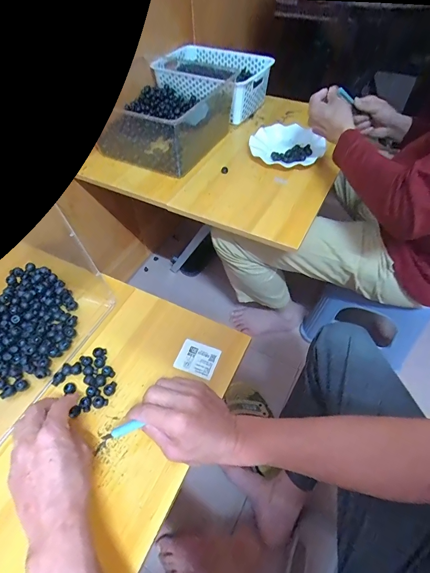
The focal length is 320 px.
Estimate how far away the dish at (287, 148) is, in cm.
76.6
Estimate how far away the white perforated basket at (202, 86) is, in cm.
89.4
